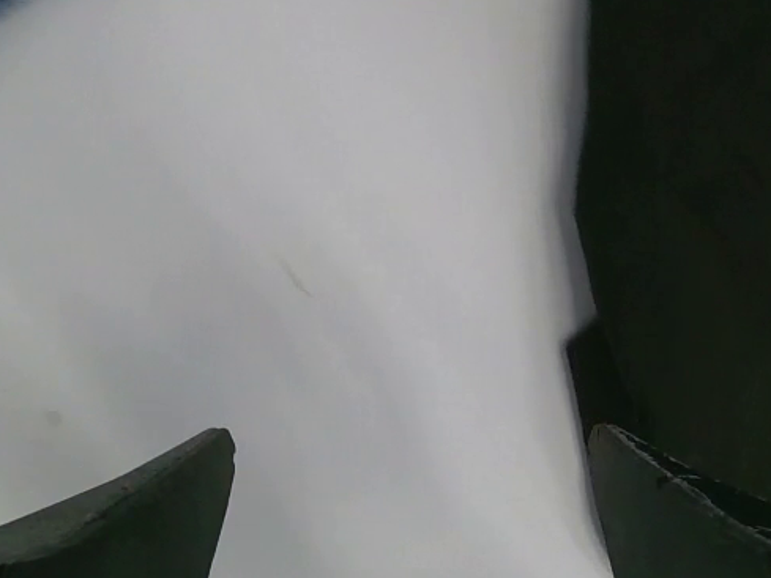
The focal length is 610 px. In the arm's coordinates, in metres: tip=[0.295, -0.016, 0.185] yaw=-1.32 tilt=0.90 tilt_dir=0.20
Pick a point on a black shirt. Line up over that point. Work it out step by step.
Black shirt: pixel (759, 226)
Spot straight below the gripper: (394, 406)
Error right in the picture ≈ 0.198 m
Error up in the picture ≈ 0.097 m
Picture right, in the arm's axes = (cos(yaw), sin(yaw)) = (cos(-1.32), sin(-1.32)) = (0.248, -0.969)
Picture up, in the arm's axes = (-sin(yaw), cos(yaw)) = (0.969, 0.248)
Move = error right × picture right + error up × picture up = 0.198 × (0.248, -0.969) + 0.097 × (0.969, 0.248) = (0.143, -0.168) m
Goal = tip + move = (0.295, -0.016) + (0.143, -0.168) = (0.438, -0.184) m
Length of the move = √(0.143² + (-0.168)²) = 0.221 m
Already lined up (within 0.02 m)? 0.221 ≥ 0.02, so no
